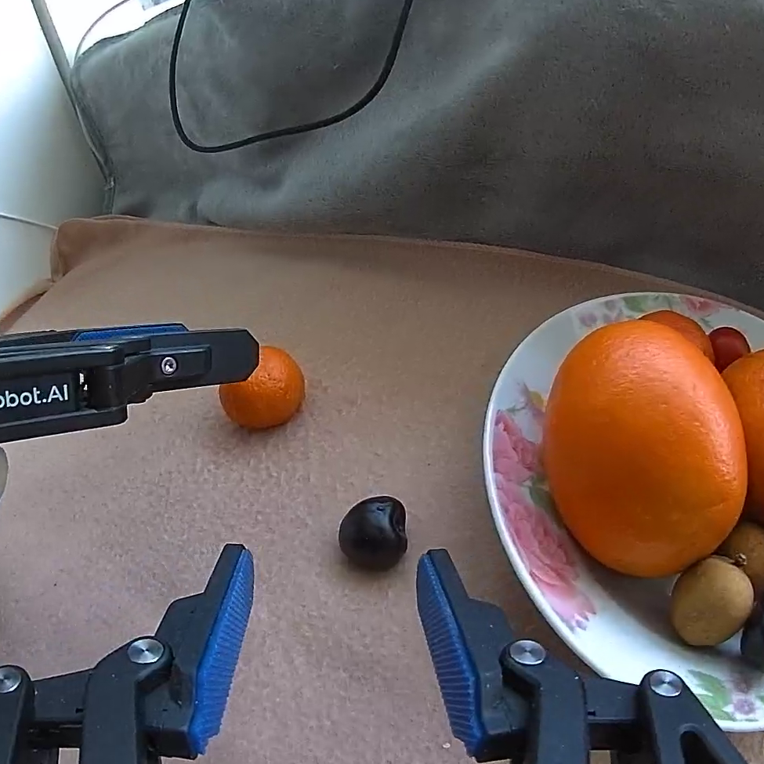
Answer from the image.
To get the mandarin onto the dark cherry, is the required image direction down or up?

down

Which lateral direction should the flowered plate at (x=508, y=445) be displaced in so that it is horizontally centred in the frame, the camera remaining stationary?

left

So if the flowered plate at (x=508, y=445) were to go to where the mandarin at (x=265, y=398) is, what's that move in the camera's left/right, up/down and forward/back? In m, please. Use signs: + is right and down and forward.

-0.084, -0.019, +0.051

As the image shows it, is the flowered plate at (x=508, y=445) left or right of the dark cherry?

right

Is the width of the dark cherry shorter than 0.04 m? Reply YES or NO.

YES

